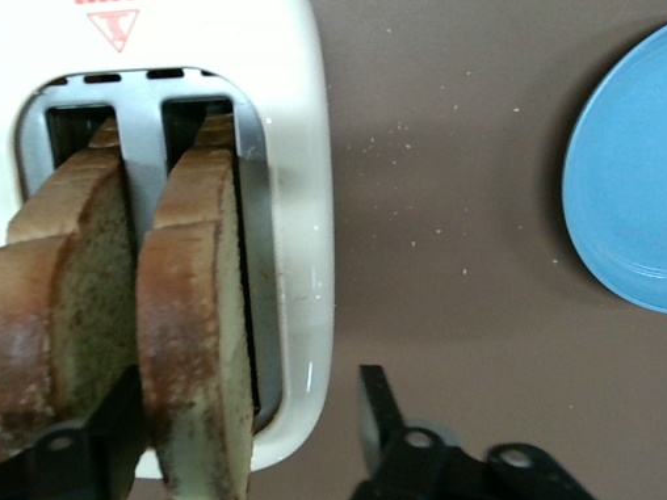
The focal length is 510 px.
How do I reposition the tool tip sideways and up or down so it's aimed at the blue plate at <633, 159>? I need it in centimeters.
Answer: Right 23.5 centimetres and up 7.0 centimetres.
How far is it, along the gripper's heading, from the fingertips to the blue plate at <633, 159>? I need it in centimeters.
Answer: About 16.9 centimetres.
